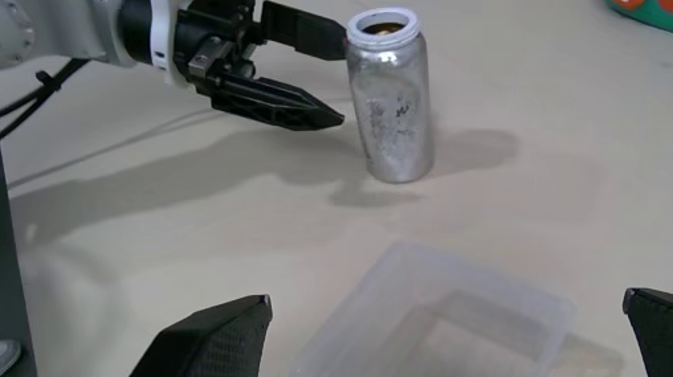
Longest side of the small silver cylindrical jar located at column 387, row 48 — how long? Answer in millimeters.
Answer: 115 mm
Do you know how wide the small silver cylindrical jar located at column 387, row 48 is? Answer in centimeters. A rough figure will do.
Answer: 5 cm
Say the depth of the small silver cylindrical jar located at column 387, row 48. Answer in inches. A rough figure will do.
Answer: 12 in
